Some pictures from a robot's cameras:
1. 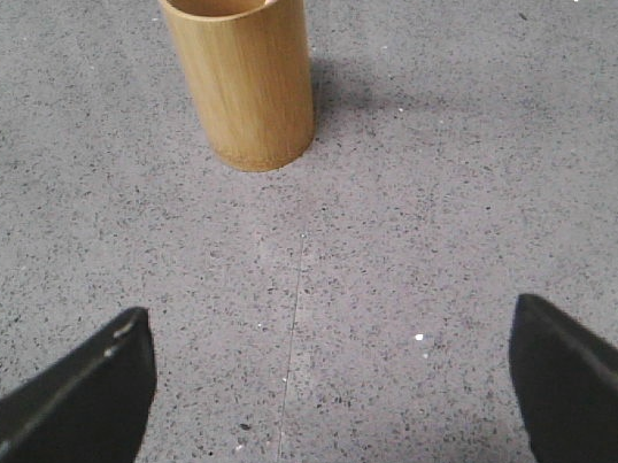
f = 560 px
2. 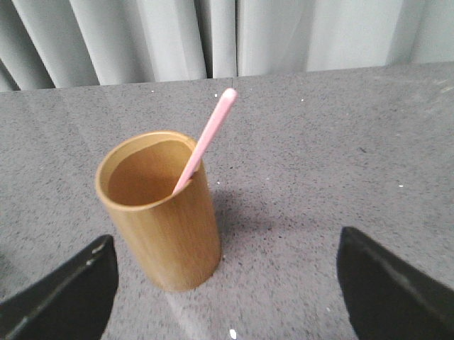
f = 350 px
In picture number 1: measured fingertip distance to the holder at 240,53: 0.228m
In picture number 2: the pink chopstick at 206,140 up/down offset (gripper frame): Up by 0.010m
